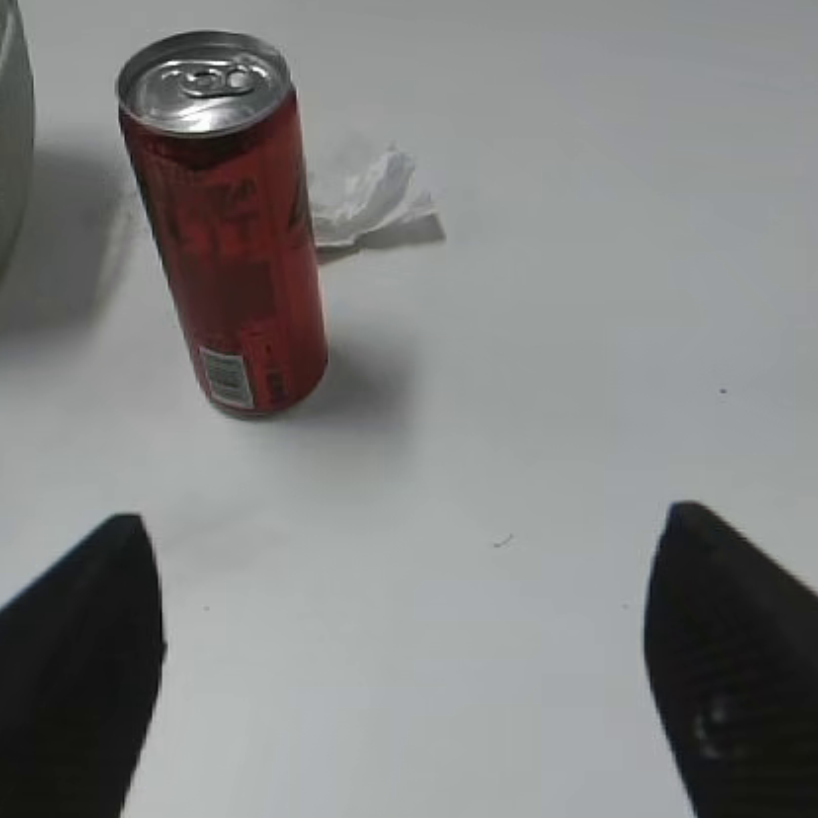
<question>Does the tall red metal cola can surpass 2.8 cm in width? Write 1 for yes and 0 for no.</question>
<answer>1</answer>
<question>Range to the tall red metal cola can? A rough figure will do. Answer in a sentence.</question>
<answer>The tall red metal cola can lies at roughly 31 cm from the camera.</answer>
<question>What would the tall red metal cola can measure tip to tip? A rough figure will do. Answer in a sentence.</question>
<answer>The object referred to as the tall red metal cola can is roughly 15 cm long.</answer>
